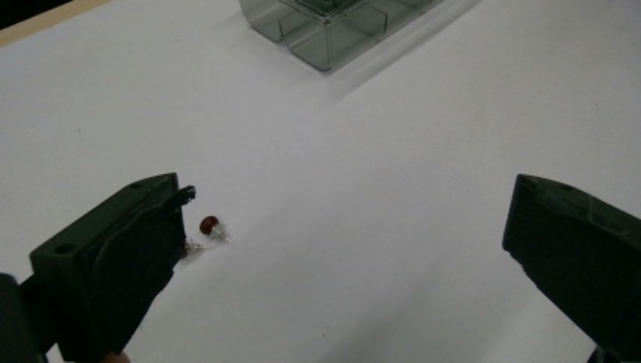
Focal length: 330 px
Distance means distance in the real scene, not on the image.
distance from pixel (130, 161) to pixel (236, 242) is roughly 0.106 m
Of pixel (582, 58) and pixel (236, 242), the one farther from the camera is pixel (582, 58).
The depth of pixel (362, 130) is 0.223 m.
Of pixel (130, 161) and pixel (215, 223), the shallower in depth is pixel (215, 223).
